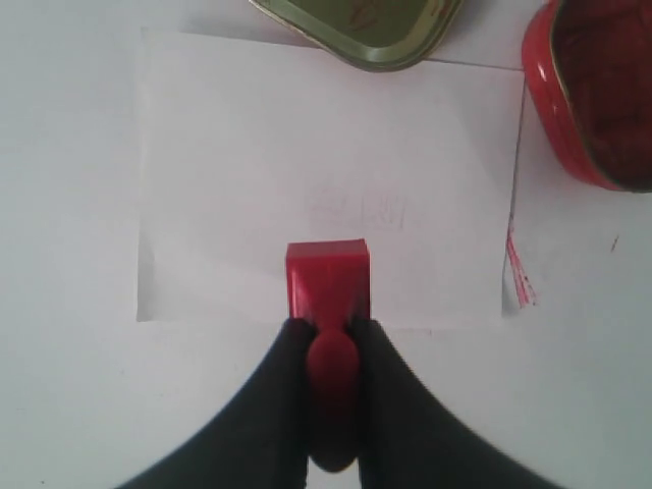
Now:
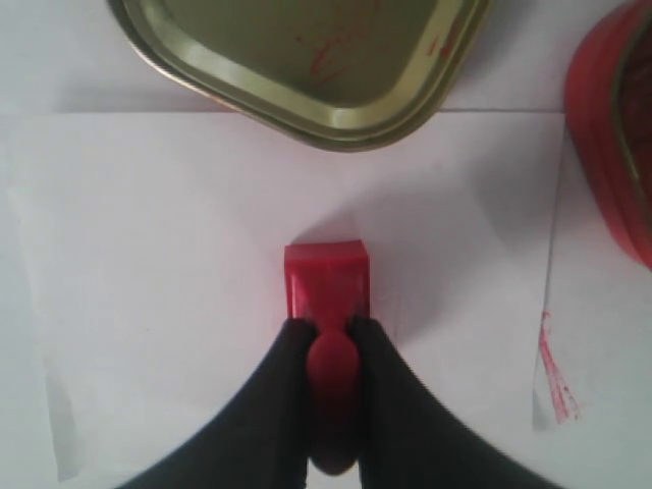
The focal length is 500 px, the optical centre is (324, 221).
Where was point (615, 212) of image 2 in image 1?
[557, 135]
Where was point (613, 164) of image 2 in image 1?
[553, 93]
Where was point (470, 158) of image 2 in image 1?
[457, 92]
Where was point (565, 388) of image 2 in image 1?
[525, 278]
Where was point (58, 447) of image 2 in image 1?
[139, 294]
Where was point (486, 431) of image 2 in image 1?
[466, 310]
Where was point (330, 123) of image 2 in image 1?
[364, 57]
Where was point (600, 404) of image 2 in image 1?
[553, 296]
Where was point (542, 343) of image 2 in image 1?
[508, 240]
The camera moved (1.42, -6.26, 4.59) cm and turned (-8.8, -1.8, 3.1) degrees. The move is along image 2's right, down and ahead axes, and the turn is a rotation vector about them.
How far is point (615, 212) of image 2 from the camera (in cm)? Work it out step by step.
Match in image 1: (557, 135)
Lens distortion: small
Corrected for the turn = (557, 135) rotated by (8.8, 1.8, -3.1) degrees = (579, 37)
Parallax in y = 37 - 212 = -175 px
Pixels from centre = 37 - 221 = -184 px
Depth = (focal length × move down - pixels from centre × move ahead) / parallax = (500 × (-6.26) - (-184) × 4.59) / (-175) = (-3130 - (-844.56)) / (-175) = -2285.44 / (-175) = 13.1 cm
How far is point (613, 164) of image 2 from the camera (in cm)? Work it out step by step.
Match in image 1: (553, 93)
Lens distortion: small
Corrected for the turn = (553, 93) rotated by (8.8, 1.8, -3.1) degrees = (576, -9)
Parallax in y = -9 - 164 = -173 px
Pixels from centre = -9 - 221 = -230 px
Depth = (focal length × move down - pixels from centre × move ahead) / parallax = (500 × (-6.26) - (-230) × 4.59) / (-173) = (-3130 - (-1055.7)) / (-173) = -2074.3 / (-173) = 12.0 cm
